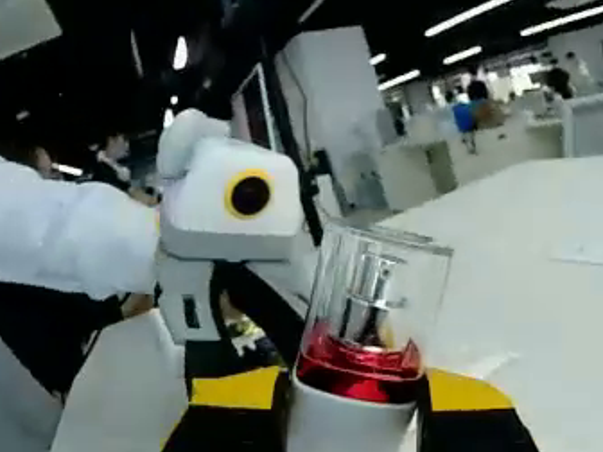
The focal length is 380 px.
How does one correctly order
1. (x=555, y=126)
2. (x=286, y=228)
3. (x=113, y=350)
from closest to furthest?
(x=286, y=228) < (x=113, y=350) < (x=555, y=126)

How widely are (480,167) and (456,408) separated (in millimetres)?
2936

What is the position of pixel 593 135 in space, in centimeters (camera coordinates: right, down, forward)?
(128.3, -38.7, 128.3)

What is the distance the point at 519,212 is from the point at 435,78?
5.38 metres

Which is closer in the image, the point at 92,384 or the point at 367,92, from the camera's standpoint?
the point at 92,384

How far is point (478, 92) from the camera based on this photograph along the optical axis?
431.8 cm

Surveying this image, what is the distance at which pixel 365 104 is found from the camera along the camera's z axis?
4659 mm

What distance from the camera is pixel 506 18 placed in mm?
4471

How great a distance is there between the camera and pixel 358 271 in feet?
0.32

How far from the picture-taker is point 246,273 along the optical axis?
0.728 feet

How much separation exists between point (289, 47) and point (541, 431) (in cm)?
516.7

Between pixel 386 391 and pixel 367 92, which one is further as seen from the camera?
pixel 367 92

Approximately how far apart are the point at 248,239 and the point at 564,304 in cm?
27.9

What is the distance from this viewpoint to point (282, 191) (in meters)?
0.21

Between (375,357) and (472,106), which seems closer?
(375,357)

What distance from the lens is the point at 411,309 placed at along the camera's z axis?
96mm

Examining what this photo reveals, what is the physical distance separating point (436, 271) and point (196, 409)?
7.3 cm

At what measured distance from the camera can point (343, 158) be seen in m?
4.55

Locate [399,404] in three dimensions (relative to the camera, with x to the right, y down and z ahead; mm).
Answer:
(25, 50, 93)

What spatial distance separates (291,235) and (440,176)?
3.93 metres

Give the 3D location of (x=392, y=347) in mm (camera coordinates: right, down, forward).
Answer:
(23, 33, 96)

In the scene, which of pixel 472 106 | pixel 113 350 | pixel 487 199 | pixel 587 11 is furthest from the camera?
pixel 587 11

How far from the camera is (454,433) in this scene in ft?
0.24
